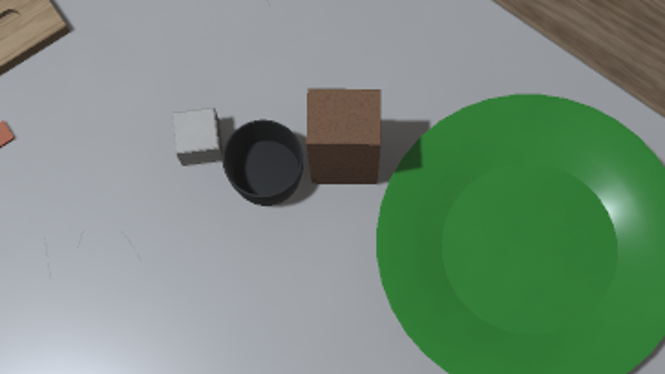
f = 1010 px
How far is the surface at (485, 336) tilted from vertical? 70°
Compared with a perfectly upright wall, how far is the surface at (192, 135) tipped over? 90°
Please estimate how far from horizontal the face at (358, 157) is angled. 90°
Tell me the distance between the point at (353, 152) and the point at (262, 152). 9.7 cm
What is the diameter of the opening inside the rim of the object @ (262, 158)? 5.1 cm
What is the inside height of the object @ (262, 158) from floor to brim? 3.2 cm
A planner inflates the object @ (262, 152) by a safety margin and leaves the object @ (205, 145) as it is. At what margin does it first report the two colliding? 0.4 cm
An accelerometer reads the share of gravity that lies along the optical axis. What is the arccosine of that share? 16°
